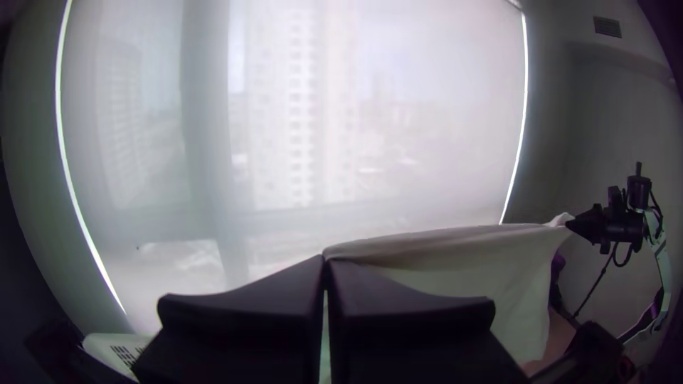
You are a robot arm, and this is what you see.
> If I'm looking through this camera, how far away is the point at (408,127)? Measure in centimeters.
Somewhere near 49.9 cm.
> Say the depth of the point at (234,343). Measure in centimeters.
It's about 3.8 cm away.
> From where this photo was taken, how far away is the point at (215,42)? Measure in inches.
It's 13.8 in away.
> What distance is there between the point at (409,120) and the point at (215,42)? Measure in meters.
It's about 0.425 m.
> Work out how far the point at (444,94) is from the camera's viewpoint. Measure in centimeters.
48.7 cm from the camera.
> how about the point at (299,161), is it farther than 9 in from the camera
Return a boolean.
true
